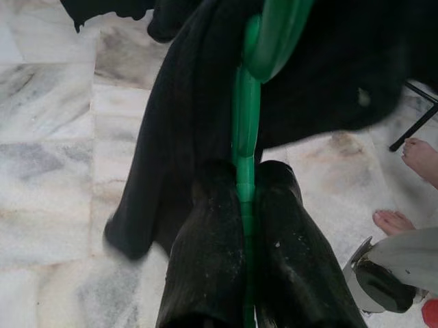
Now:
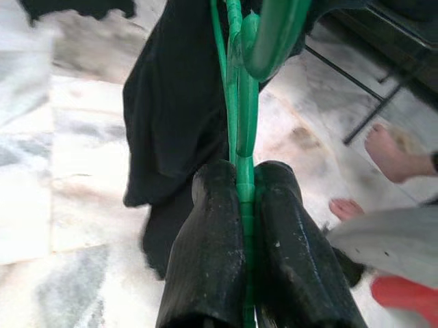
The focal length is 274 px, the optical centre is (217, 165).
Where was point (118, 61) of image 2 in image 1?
[155, 69]
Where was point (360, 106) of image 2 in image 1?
[409, 110]
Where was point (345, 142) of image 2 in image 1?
[392, 149]
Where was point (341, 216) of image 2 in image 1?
[387, 230]
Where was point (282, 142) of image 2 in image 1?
[320, 148]
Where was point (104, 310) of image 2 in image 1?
[138, 315]
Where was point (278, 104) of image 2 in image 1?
hidden
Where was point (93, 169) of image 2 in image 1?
hidden
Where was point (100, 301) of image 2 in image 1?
[135, 306]
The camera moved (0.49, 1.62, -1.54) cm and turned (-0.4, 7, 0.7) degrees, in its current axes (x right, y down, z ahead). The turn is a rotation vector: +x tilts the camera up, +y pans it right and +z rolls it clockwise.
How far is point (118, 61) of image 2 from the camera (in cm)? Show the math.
In image 1: (155, 69)
Lens distortion: small
Corrected for the turn = (155, 69) rotated by (0.4, -7, -0.7) degrees = (117, 64)
Shift in y = 64 − 61 = 3 px, too small to triangulate
Estimated depth ≈ 92.8 cm
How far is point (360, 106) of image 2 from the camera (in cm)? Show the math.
In image 1: (409, 110)
Lens distortion: small
Corrected for the turn = (409, 110) rotated by (0.4, -7, -0.7) degrees = (362, 110)
Shift in y = 110 − 106 = 4 px, too small to triangulate
Estimated depth ≈ 108.6 cm
